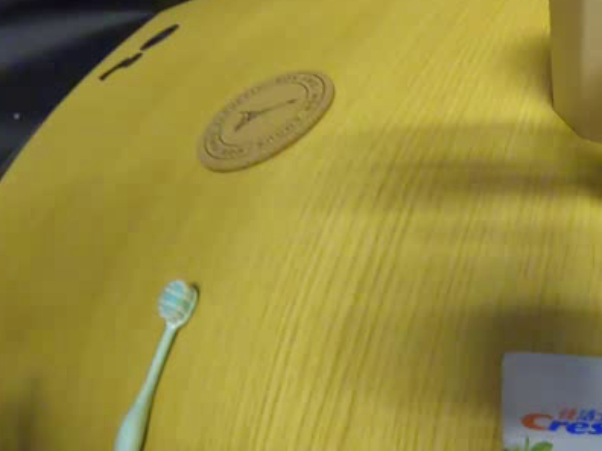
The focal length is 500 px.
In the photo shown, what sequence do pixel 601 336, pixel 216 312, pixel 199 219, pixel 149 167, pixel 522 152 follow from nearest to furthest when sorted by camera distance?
pixel 601 336 < pixel 522 152 < pixel 216 312 < pixel 199 219 < pixel 149 167

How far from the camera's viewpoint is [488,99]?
0.240 metres

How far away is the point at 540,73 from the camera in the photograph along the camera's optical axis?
0.240 metres

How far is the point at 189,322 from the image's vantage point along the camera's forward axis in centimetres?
23.6

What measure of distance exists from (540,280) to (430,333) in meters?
0.047

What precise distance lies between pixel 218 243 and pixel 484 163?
14.0 centimetres

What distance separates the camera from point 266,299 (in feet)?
0.721

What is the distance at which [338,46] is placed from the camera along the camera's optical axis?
34.4cm

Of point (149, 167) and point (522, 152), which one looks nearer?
point (522, 152)

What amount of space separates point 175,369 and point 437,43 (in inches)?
10.25

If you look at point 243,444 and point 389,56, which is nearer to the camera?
point 243,444

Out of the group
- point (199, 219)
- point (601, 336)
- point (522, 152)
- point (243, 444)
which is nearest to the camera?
point (601, 336)

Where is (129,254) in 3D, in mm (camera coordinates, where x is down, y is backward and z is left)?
(13, -296, 111)

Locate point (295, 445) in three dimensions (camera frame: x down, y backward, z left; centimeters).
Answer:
(9.1, -17.1, 0.8)

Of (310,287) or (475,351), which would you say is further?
(310,287)

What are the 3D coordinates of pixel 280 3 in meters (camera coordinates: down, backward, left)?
(-0.258, -0.469, 0.053)

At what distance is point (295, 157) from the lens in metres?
0.273

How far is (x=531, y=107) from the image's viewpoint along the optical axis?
224mm

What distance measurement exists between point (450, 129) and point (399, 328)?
0.391 feet

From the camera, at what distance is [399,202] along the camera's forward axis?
21.8cm

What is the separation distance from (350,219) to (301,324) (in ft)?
0.190

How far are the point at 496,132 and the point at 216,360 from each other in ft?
0.577

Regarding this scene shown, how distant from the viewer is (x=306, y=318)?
0.203 metres
